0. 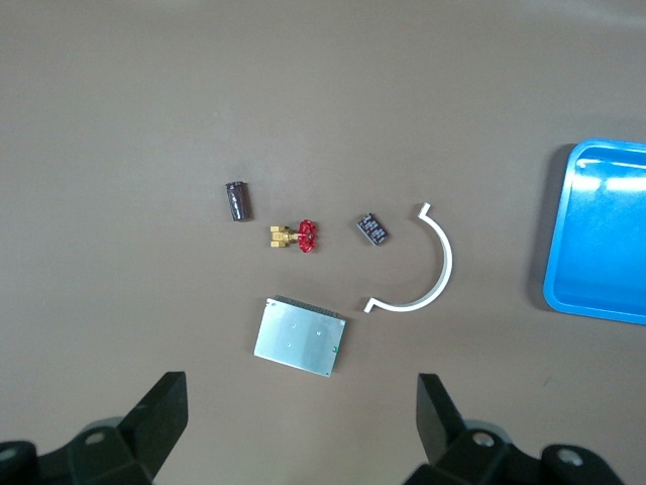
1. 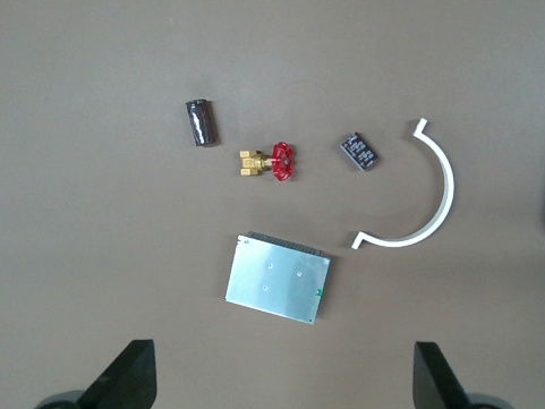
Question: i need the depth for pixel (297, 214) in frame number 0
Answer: 64.8 centimetres.

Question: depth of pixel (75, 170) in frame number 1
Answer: It's roughly 68.2 centimetres from the lens.

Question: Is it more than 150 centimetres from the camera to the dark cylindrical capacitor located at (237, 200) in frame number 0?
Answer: no

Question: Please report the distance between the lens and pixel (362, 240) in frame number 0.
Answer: About 64.3 centimetres from the camera.

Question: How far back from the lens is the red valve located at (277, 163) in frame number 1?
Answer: That's 58.2 centimetres.

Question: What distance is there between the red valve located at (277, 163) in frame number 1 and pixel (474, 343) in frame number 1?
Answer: Straight line: 38.2 centimetres.

